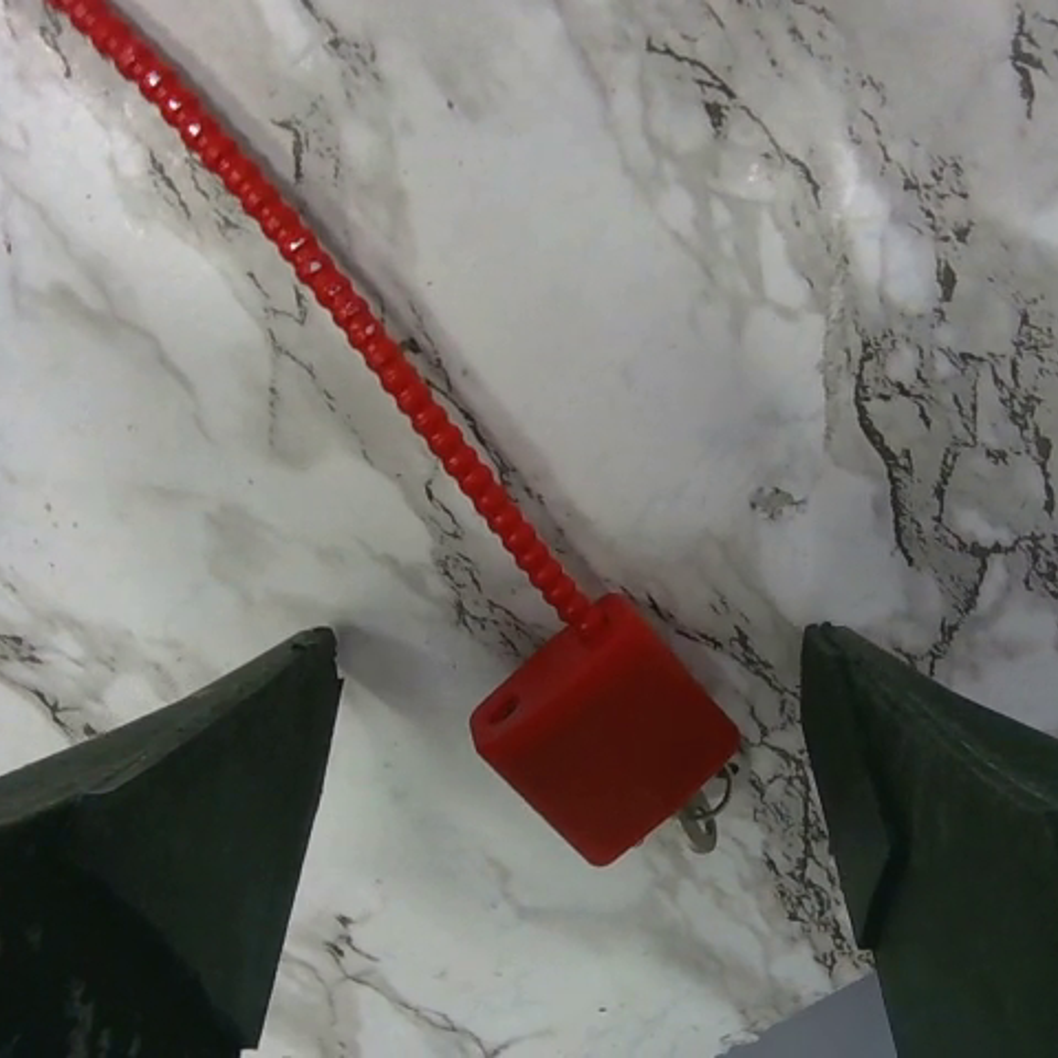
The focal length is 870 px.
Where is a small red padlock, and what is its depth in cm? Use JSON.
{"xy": [602, 728], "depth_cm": 13.7}
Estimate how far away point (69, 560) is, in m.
0.150
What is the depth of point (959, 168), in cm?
11.7
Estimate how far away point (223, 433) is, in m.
0.138
